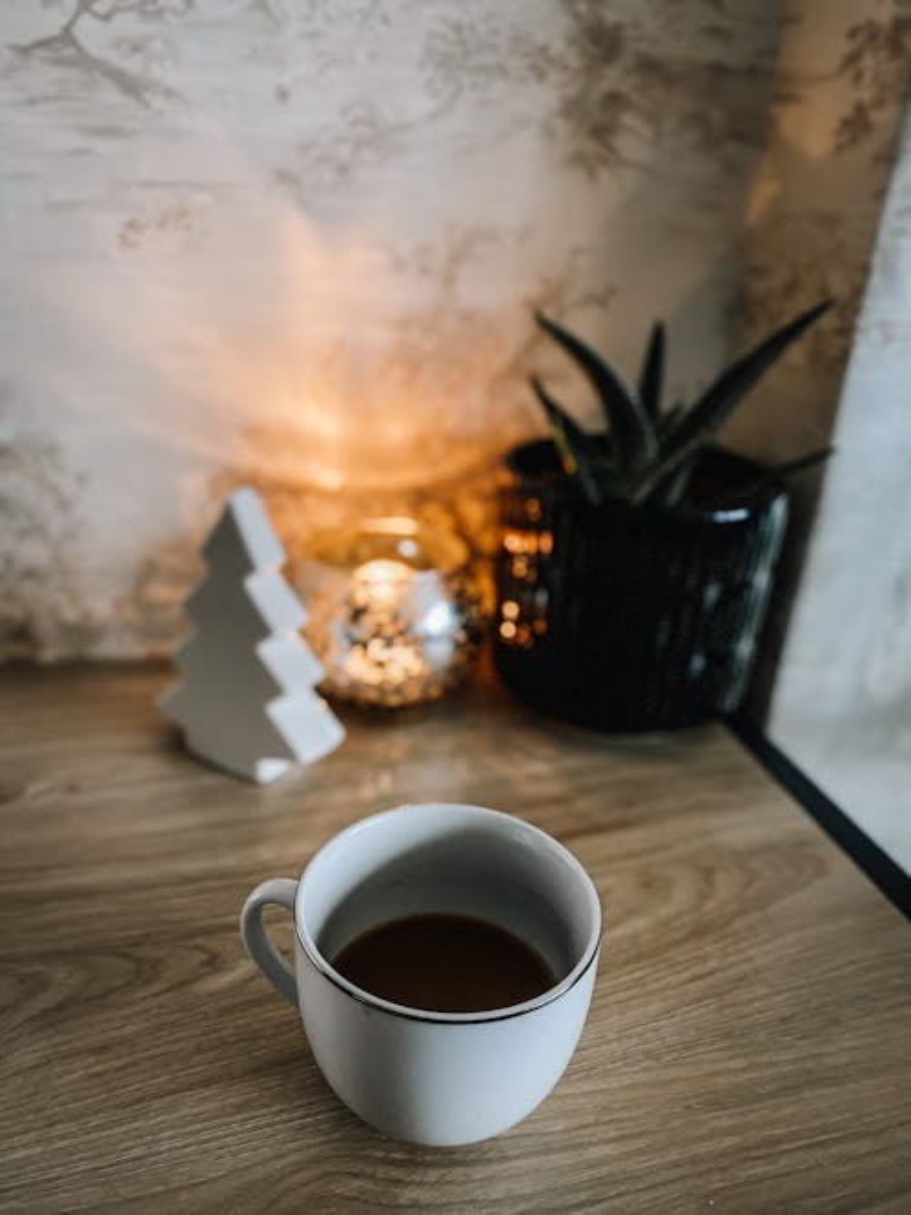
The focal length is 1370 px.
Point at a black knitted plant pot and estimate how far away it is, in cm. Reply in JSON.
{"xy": [633, 598], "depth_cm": 54.9}
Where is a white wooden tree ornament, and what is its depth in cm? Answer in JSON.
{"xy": [250, 656], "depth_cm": 54.0}
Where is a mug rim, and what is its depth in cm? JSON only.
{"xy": [432, 1013], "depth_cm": 38.0}
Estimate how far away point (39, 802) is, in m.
0.53
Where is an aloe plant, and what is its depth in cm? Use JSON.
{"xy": [649, 428], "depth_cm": 54.7}
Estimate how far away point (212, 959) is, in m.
0.47
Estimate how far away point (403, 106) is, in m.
0.55
